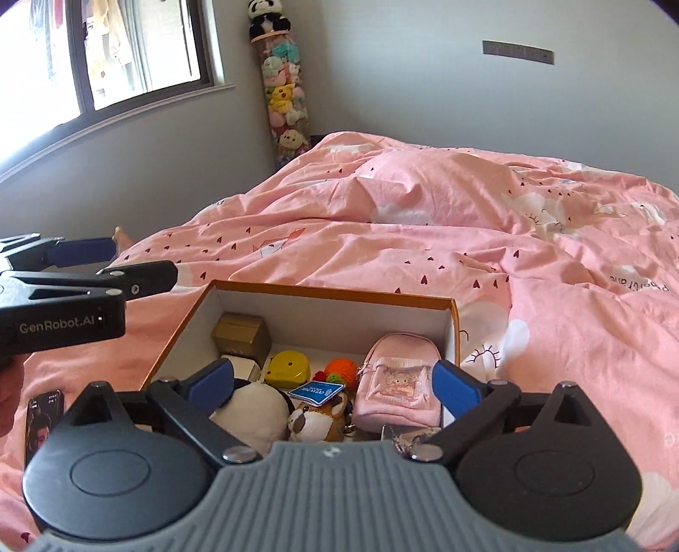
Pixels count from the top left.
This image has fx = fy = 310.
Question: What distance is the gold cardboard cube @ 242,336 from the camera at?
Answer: around 381 millimetres

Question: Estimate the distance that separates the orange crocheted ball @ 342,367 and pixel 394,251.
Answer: around 260 millimetres

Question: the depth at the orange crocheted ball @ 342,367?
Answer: around 355 millimetres

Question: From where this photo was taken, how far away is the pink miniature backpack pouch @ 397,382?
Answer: around 310 millimetres

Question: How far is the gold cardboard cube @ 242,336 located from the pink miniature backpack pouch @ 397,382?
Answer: around 195 millimetres

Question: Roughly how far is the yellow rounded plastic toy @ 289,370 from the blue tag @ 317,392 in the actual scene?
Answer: around 83 millimetres

